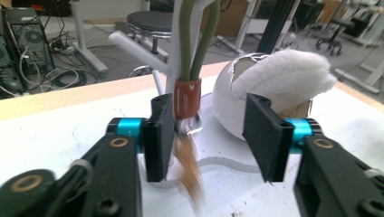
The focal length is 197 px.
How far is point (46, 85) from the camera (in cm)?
118.3
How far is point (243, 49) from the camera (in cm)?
235.5
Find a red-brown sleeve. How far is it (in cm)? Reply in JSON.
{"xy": [187, 97], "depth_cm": 13.9}
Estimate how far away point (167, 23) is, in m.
1.036
